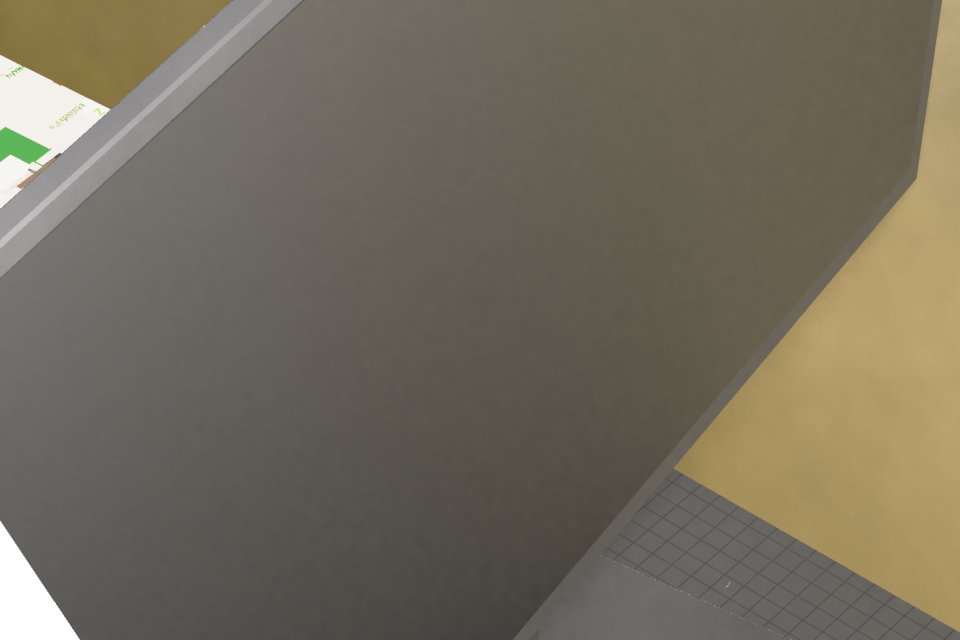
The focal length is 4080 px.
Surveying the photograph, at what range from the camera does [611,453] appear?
1.29 metres

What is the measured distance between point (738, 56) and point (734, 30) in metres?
0.01

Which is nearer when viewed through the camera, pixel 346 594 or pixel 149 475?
pixel 149 475

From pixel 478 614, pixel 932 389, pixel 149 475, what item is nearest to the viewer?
pixel 149 475

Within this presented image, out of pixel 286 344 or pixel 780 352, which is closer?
pixel 286 344

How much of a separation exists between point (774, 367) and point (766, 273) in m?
0.24

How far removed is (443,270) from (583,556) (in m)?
0.22

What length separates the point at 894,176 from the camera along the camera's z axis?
4.756 ft

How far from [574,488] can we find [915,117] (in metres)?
0.25

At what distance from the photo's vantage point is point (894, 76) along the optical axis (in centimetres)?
140.6

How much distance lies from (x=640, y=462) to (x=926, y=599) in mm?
321

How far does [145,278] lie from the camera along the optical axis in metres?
0.96

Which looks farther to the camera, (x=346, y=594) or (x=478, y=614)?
(x=478, y=614)

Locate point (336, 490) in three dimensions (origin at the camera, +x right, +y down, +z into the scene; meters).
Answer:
(-0.039, 0.046, 1.106)

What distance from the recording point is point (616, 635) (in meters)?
1.39

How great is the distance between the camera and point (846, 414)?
1.59 metres

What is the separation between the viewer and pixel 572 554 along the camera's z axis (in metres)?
1.30

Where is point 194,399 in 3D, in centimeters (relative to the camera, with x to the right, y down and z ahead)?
(-7.0, 2.0, 100.5)

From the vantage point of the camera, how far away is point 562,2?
3.670 feet

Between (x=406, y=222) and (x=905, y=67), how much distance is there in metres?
0.38

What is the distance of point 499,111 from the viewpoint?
1108 millimetres

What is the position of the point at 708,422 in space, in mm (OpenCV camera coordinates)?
(77, 34, 1369)

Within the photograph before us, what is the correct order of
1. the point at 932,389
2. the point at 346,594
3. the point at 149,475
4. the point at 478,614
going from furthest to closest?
the point at 932,389 → the point at 478,614 → the point at 346,594 → the point at 149,475
